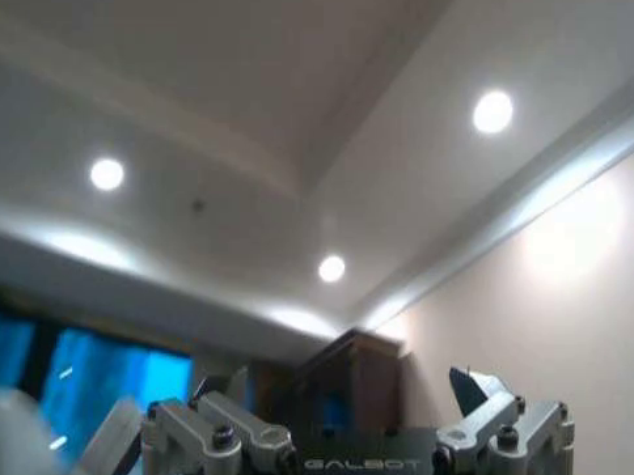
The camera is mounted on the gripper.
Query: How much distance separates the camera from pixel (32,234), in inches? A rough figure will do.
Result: 108 inches.
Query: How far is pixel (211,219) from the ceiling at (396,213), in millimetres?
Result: 1245 millimetres.
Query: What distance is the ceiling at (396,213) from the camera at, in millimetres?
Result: 2805 millimetres.
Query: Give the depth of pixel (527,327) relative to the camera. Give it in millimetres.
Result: 2257 millimetres.
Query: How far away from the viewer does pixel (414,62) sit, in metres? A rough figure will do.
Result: 1.96 metres.
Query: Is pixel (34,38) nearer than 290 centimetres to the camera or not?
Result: Yes.
